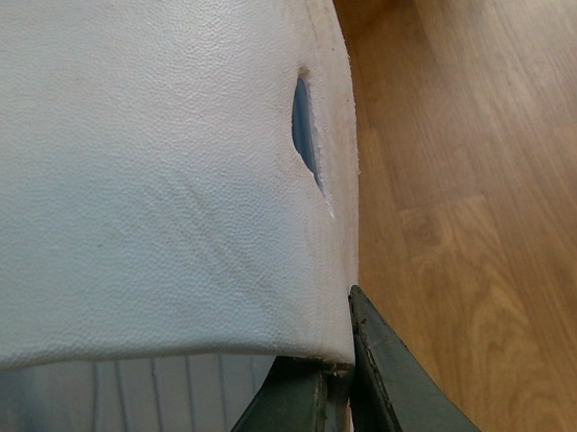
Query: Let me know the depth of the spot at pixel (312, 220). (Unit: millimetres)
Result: 74 millimetres
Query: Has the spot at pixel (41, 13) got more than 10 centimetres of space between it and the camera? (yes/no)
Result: No
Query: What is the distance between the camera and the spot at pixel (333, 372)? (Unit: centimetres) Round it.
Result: 7 centimetres
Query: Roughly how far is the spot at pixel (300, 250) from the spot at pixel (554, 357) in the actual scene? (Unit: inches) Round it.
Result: 20 inches
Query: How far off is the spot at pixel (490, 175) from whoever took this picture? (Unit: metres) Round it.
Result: 0.54 metres
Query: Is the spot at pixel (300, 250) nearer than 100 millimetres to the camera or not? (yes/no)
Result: Yes
